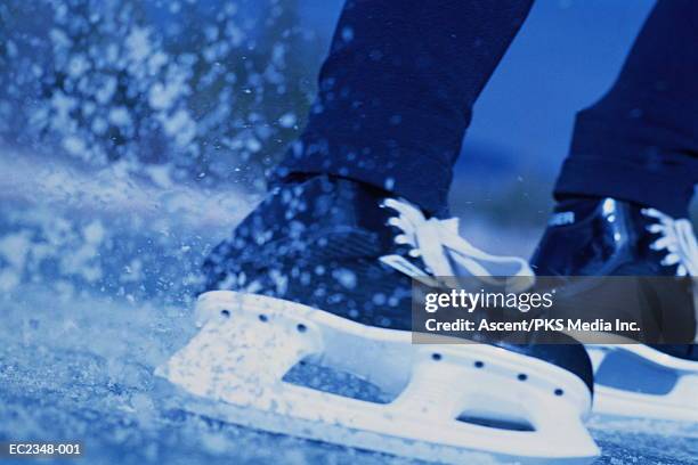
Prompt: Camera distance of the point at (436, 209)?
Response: 91.5cm.

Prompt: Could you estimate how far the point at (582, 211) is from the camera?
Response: 107.0cm.

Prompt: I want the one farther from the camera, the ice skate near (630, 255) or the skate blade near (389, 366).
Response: The ice skate.

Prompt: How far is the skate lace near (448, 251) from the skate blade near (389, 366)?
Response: 9.2cm.

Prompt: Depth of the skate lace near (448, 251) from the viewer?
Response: 90.4cm.

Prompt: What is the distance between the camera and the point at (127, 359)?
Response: 90.2cm.

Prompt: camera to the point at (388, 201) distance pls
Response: 89.6cm.

